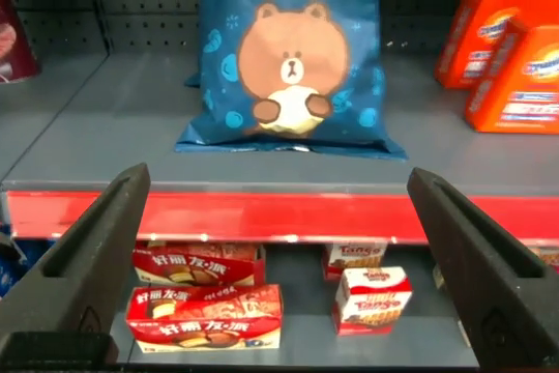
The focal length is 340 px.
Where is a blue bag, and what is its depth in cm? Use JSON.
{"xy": [289, 72], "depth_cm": 27.1}
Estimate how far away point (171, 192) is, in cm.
28.8
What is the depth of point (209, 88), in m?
0.291
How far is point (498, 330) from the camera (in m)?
0.078
